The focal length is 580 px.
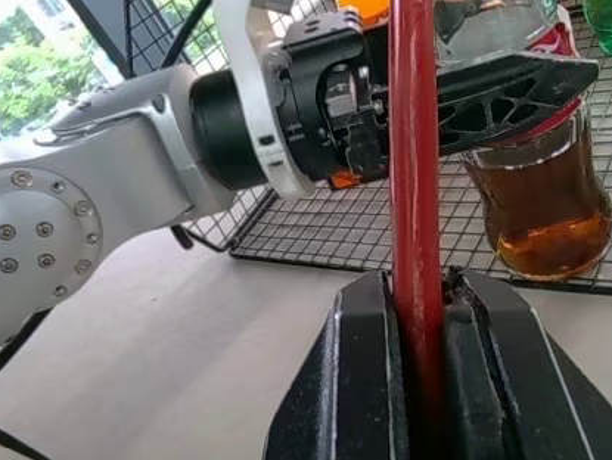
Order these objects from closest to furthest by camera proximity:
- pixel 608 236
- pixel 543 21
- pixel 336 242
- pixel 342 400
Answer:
pixel 342 400, pixel 543 21, pixel 608 236, pixel 336 242

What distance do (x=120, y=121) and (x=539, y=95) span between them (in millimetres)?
147

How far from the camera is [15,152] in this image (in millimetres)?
211

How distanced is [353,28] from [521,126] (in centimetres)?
6.8

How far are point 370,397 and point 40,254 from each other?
179mm

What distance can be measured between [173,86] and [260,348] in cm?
15.8

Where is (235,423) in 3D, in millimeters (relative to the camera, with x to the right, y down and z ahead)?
(-34, 95, 289)

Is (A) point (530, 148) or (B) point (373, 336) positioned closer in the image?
(B) point (373, 336)

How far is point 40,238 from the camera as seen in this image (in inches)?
8.24

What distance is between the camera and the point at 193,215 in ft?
0.79

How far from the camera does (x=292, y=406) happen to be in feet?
0.22

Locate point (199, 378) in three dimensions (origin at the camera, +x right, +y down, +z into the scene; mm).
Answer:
(-58, 82, 329)

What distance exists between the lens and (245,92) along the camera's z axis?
0.20 meters

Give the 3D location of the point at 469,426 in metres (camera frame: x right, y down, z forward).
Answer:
(0.017, 0.021, 0.060)

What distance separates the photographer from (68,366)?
1.329ft

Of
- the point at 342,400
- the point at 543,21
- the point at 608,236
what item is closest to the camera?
the point at 342,400

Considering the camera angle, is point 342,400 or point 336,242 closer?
point 342,400

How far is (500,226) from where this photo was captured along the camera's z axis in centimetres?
25.0

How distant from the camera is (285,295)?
0.34m

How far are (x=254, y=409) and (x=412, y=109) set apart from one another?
0.24m

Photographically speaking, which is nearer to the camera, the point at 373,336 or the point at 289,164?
the point at 373,336

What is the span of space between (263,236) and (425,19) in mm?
318

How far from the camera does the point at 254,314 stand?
345 mm
